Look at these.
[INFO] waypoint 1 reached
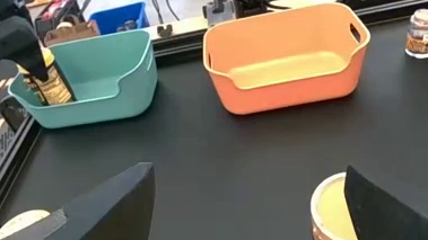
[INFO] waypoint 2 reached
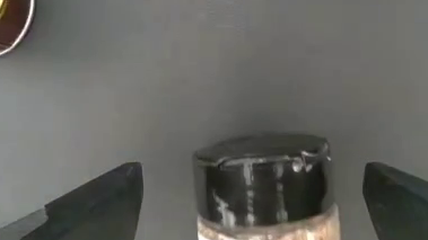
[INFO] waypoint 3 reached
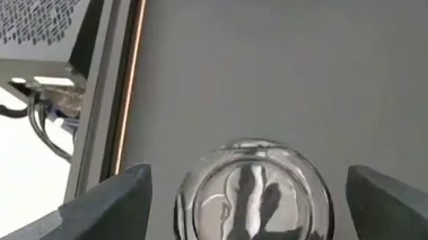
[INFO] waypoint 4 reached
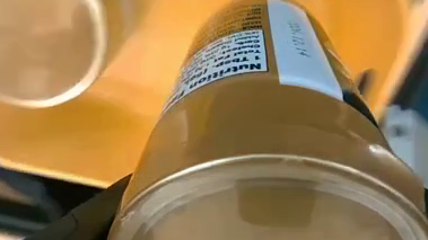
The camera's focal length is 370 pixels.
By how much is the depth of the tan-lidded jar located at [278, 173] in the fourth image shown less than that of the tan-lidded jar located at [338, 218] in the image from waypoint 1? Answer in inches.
6.2 inches.
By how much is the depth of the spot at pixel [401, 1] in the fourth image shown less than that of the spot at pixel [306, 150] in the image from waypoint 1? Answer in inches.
10.2 inches.
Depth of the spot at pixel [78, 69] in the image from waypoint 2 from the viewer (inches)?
5.9 inches.
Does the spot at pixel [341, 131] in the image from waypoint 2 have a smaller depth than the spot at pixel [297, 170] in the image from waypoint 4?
No.
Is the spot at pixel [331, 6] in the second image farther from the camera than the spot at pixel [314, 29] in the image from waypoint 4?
Yes.
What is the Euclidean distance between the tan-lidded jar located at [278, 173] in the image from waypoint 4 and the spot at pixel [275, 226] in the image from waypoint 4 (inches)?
0.5 inches.
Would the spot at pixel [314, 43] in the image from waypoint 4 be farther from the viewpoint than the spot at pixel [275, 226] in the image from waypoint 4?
Yes.
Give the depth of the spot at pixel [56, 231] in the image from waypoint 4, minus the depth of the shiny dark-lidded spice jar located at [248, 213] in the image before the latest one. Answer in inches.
-0.8 inches.
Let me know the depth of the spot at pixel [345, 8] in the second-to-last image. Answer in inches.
9.4 inches.
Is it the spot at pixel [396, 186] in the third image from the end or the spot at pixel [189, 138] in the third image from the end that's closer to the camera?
The spot at pixel [396, 186] in the third image from the end.
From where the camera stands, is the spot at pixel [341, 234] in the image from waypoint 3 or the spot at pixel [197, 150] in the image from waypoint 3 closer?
The spot at pixel [341, 234] in the image from waypoint 3.
